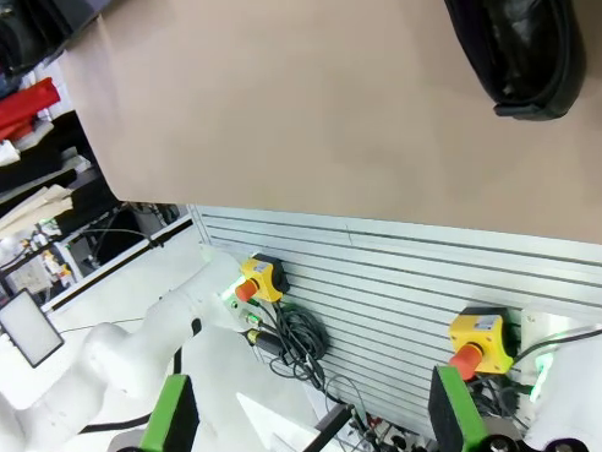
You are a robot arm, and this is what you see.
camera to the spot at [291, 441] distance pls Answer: Looking through the camera, the spot at [291, 441] is about 116.1 cm away.
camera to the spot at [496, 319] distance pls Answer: Looking through the camera, the spot at [496, 319] is about 55.2 cm away.
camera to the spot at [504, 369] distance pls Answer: Looking through the camera, the spot at [504, 369] is about 55.5 cm away.
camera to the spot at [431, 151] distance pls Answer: Looking through the camera, the spot at [431, 151] is about 38.2 cm away.
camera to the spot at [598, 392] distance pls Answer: Looking through the camera, the spot at [598, 392] is about 40.4 cm away.
